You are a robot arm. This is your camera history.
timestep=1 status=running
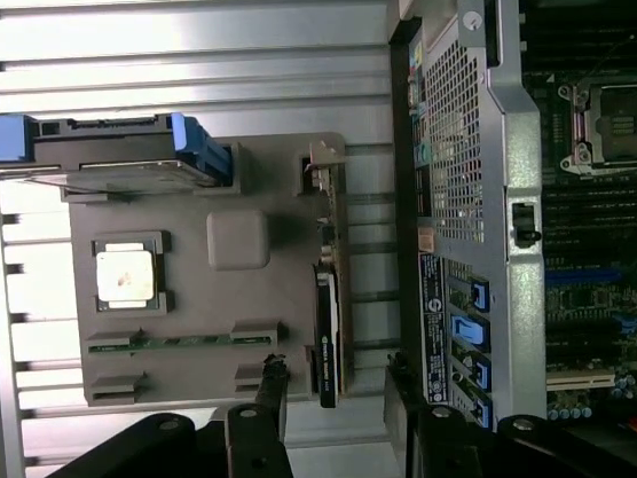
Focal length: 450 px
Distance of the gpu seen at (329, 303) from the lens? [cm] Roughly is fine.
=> 28 cm.
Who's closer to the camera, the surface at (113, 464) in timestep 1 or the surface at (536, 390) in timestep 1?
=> The surface at (113, 464) in timestep 1.
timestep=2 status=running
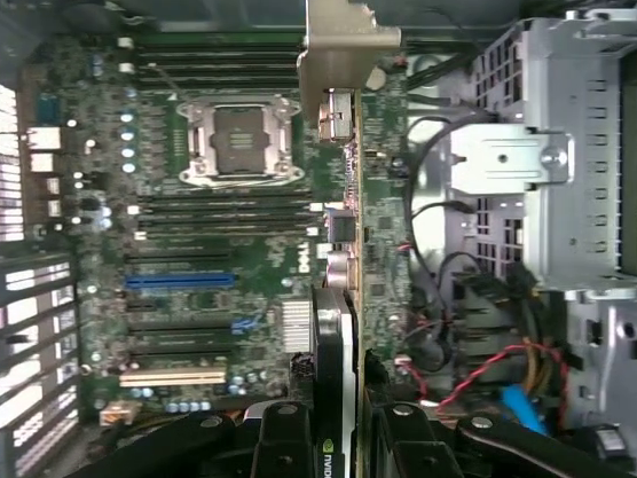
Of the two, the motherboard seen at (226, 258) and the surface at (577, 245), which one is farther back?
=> The motherboard seen at (226, 258).
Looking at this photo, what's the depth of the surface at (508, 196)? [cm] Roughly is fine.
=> 34 cm.
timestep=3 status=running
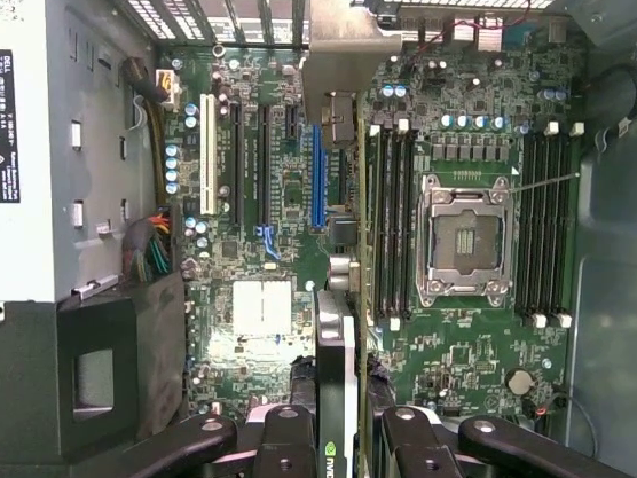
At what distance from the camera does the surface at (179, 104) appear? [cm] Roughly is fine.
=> 33 cm.
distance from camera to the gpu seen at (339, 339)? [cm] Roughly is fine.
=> 13 cm.
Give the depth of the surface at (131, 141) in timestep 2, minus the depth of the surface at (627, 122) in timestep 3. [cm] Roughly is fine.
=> 7 cm.
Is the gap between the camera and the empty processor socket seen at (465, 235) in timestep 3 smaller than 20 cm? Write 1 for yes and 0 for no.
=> 0
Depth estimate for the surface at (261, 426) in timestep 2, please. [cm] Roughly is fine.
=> 10 cm.
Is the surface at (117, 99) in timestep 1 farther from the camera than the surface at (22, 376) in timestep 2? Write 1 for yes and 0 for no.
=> 1
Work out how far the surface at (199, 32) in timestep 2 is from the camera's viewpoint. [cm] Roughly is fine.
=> 37 cm.
